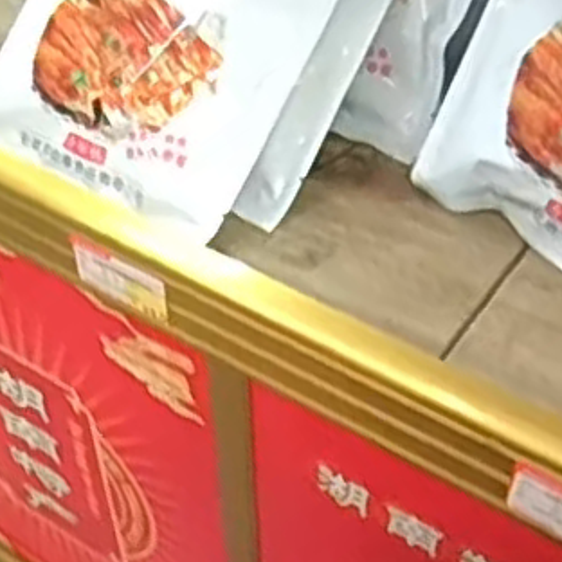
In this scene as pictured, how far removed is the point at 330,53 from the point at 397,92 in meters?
0.061

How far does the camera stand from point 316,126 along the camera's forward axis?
0.632 metres

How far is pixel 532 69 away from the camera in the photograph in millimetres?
582

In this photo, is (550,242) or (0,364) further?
(0,364)

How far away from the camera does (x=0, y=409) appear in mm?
942

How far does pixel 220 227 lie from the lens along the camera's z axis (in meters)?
0.612

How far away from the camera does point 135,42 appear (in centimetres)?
62.9

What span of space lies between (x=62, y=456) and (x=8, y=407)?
6.4 centimetres

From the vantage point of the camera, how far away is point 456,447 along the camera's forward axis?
522 mm

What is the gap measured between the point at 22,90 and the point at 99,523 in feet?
1.502

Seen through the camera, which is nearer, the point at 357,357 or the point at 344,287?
the point at 357,357

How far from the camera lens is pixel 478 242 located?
61.3cm

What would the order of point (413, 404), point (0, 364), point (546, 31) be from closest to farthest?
point (413, 404) → point (546, 31) → point (0, 364)

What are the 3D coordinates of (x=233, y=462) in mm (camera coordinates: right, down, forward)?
(-33, 123, 731)

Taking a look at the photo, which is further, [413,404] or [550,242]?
[550,242]

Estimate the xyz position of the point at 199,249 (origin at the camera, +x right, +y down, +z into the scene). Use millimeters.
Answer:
(-44, -17, 577)

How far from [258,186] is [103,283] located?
0.348 ft

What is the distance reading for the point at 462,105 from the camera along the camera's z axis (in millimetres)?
607

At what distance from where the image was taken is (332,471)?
25.67 inches

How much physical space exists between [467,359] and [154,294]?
17.4 centimetres

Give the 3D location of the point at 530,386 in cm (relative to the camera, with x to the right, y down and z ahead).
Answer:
(12.3, 5.2, 54.0)

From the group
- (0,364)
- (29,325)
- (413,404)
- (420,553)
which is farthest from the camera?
(0,364)

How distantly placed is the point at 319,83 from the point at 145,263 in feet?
0.489
